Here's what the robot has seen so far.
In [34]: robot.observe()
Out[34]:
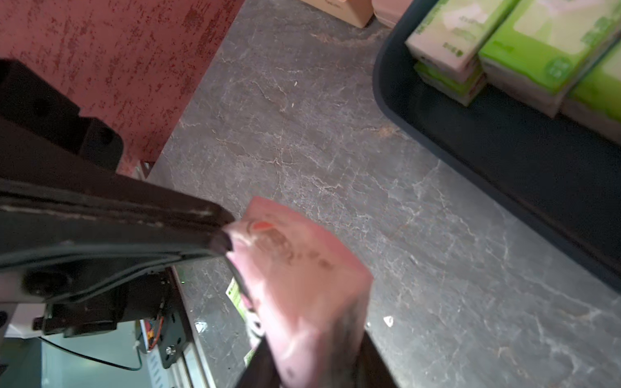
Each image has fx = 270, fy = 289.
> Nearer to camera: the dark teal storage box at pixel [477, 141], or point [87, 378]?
dark teal storage box at pixel [477, 141]
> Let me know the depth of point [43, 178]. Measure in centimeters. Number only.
6.8
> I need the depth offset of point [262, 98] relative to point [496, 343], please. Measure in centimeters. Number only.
21.0
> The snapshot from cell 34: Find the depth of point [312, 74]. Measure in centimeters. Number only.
35.6
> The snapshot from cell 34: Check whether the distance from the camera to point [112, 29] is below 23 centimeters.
No
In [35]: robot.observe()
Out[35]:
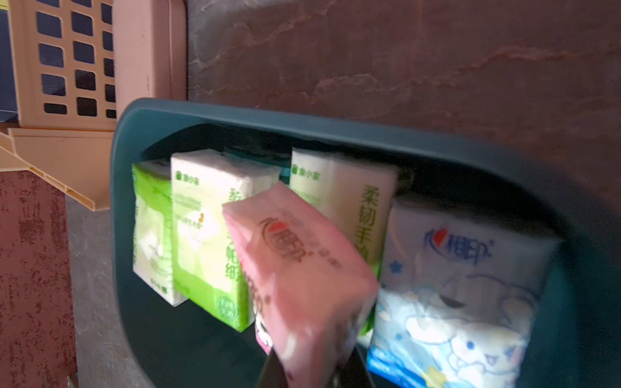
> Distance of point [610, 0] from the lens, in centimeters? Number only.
9.0
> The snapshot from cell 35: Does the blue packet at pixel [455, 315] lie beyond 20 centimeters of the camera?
No
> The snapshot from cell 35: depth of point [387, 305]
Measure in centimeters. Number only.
11.1
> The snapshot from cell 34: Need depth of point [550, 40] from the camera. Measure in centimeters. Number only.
16.1
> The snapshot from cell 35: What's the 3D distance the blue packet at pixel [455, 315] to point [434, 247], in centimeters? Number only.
2.3
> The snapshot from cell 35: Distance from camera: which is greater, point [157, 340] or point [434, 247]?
point [157, 340]
